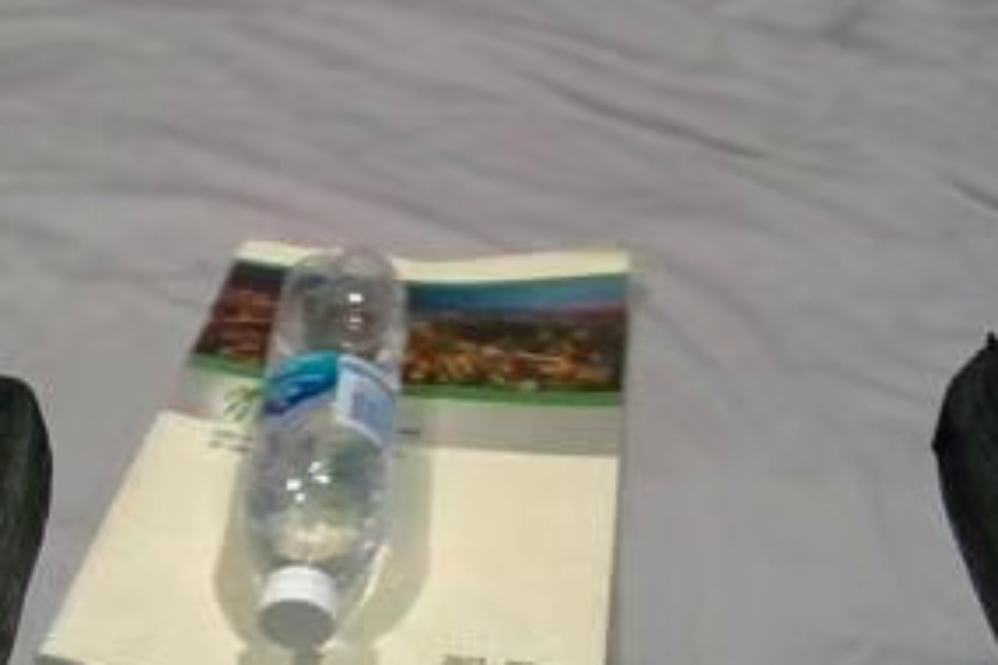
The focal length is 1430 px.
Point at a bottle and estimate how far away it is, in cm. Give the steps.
Location: (316, 477)
Edge pixels: (253, 442), (389, 455)
Size in the image = sqrt((389 - 253)**2 + (455 - 442)**2) = 137 px
True size ~ 5.1 cm
Distance = focal length * true size / size in the image = 1430 * 5.1 / 137 = 53.2 cm
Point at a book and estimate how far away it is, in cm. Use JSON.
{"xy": [474, 642], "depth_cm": 50.2}
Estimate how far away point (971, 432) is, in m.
0.097
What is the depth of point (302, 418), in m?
0.528
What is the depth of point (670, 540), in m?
0.542
